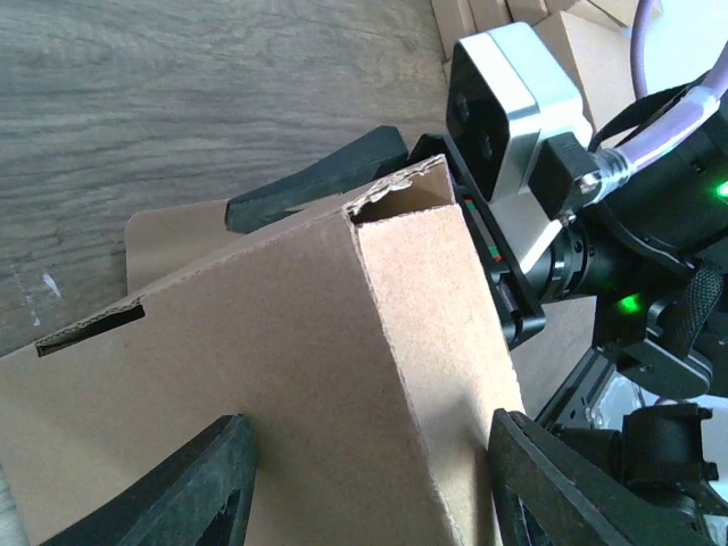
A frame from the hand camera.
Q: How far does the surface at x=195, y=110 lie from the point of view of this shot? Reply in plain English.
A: Close to 266 millimetres.
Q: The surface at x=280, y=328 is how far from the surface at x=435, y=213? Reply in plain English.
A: Approximately 44 millimetres.
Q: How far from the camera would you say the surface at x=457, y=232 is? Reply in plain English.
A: Approximately 110 millimetres.
